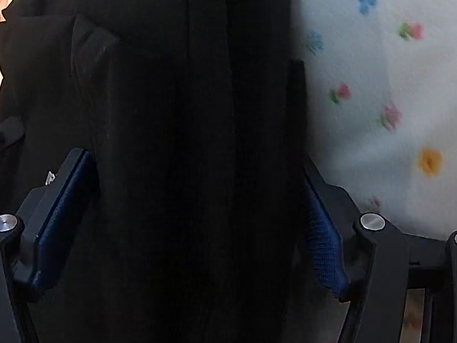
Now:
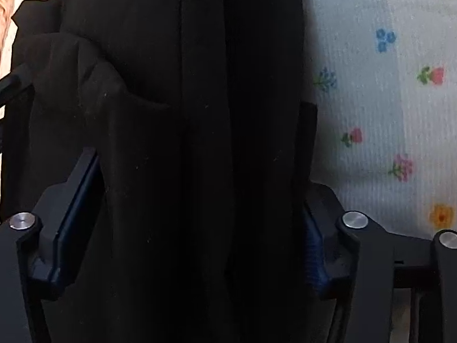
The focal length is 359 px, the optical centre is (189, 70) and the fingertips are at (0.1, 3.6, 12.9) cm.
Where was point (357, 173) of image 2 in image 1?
[348, 127]
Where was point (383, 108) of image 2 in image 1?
[368, 64]
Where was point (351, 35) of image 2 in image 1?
[335, 1]
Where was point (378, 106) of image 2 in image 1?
[363, 63]
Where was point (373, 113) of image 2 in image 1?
[359, 70]
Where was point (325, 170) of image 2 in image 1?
[317, 127]
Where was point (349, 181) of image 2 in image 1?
[340, 135]
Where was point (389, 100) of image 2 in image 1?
[373, 57]
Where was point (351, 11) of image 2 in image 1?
out of view
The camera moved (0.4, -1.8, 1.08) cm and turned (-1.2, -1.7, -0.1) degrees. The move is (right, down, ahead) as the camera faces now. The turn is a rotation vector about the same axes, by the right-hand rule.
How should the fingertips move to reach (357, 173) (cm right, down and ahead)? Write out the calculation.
In image 1: (348, 127)
Lens distortion: too large to triangulate
Depth ≈ 11.5 cm
Right of the camera ≈ 6.0 cm
Down from the camera ≈ 3.7 cm
Offset = (right, down, depth) − fingertips = (6.0, 3.7, 11.5) − (0.1, 3.6, 12.9) = (5.9, 0.1, -1.4) cm
Between the fingers? no
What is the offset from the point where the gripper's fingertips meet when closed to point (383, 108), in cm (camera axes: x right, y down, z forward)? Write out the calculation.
In image 1: (368, 64)
Lens distortion: too large to triangulate
Depth ≈ 11.4 cm
Right of the camera ≈ 6.9 cm
Down from the camera ≈ 1.3 cm
Offset = (right, down, depth) − fingertips = (6.9, 1.3, 11.4) − (0.1, 3.6, 12.9) = (6.8, -2.3, -1.5) cm
Between the fingers? no
